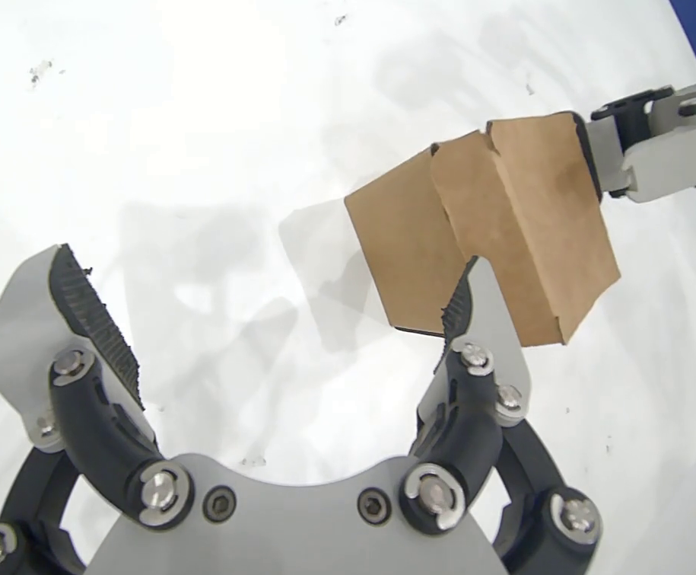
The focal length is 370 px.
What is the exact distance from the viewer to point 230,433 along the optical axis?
0.589ft

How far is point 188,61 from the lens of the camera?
0.572 feet

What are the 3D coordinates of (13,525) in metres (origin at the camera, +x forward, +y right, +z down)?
(0.057, -0.059, 0.043)

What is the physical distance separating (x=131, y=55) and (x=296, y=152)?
0.329 feet

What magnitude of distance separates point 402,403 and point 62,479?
18.0 cm

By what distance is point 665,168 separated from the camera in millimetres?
150

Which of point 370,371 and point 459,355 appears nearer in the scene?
point 459,355

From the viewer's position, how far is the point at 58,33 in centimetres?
14.6

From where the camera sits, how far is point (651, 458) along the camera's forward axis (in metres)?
0.324

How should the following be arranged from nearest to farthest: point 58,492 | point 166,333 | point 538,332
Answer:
point 58,492
point 538,332
point 166,333

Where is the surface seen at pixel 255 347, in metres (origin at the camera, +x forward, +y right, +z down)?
(0.186, -0.048, 0.031)

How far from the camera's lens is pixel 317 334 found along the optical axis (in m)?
0.201

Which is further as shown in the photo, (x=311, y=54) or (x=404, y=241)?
(x=311, y=54)

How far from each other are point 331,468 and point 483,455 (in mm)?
149

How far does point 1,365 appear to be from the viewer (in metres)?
0.063

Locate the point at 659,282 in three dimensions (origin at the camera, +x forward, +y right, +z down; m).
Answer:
(0.340, 0.270, -0.004)

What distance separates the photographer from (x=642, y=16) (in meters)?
0.366

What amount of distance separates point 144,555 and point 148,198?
0.156 m

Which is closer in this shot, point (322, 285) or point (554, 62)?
point (322, 285)

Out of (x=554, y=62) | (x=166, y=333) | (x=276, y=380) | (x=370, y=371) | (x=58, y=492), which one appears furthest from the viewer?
(x=554, y=62)

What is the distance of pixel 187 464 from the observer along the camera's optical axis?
60 millimetres

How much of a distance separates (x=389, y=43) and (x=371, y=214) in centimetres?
12.8

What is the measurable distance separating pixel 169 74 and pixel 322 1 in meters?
0.112
